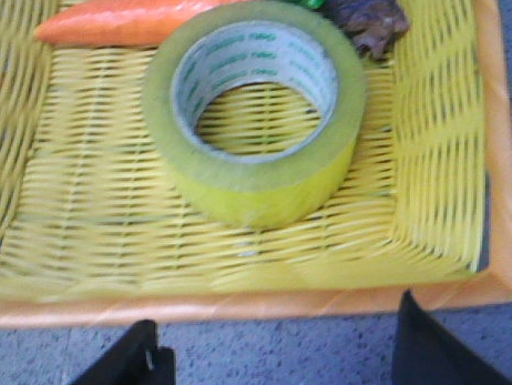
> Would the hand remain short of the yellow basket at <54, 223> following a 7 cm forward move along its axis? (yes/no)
Yes
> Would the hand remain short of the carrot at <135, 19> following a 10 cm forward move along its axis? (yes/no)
Yes
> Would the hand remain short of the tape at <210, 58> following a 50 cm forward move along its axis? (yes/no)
No
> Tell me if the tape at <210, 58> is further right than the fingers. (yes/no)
No
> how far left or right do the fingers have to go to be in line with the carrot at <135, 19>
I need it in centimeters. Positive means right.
-8.3
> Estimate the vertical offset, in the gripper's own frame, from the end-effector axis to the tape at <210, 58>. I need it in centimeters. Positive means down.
-4.2
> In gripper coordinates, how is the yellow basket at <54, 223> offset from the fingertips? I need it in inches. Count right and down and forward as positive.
(-4.7, 1.7, 6.9)
